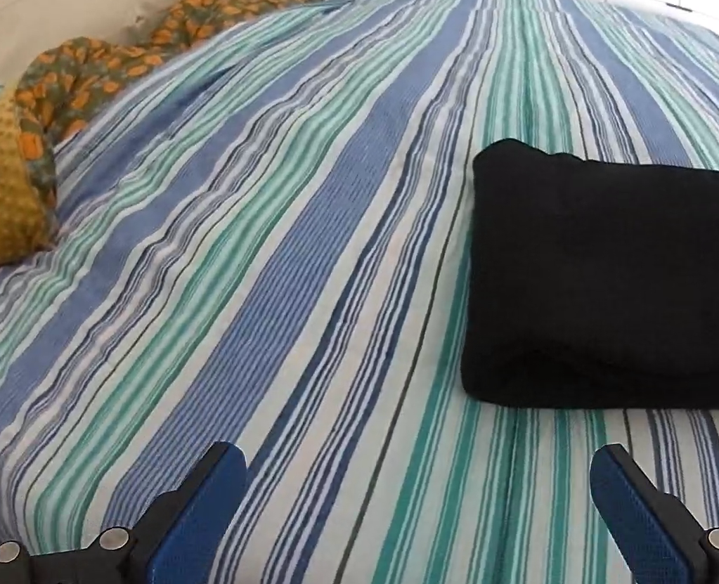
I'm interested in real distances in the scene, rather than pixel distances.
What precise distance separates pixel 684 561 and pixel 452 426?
13.9cm

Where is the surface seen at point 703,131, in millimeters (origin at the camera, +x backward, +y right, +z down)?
(-374, 402, -207)

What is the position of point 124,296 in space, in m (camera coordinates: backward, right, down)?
(-0.309, -0.188, 0.001)

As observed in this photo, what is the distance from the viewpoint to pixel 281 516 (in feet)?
0.538

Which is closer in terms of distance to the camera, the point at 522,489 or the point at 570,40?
the point at 522,489

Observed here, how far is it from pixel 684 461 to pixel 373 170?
328 millimetres

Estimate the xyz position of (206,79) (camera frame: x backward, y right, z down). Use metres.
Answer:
(-0.611, -0.254, -0.341)

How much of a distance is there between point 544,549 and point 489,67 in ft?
1.987

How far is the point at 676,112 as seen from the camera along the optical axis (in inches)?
16.24

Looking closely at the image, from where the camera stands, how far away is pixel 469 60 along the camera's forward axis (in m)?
0.588

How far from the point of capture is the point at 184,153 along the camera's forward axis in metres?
0.474

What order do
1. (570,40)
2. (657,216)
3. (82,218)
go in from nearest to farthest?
(657,216) → (82,218) → (570,40)

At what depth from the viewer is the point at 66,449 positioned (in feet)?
0.665

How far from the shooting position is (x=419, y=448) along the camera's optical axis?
181 millimetres

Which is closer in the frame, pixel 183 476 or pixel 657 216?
pixel 183 476

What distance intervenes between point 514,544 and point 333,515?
0.075 metres

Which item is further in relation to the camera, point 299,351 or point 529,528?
point 299,351

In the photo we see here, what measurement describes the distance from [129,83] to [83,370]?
0.521 meters

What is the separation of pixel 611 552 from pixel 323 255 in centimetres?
24.9

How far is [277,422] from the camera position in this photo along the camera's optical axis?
0.664ft

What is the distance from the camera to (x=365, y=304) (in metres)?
0.257

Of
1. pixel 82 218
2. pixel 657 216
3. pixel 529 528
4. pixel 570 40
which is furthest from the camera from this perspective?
pixel 570 40

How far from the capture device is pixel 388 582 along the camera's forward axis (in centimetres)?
13.7
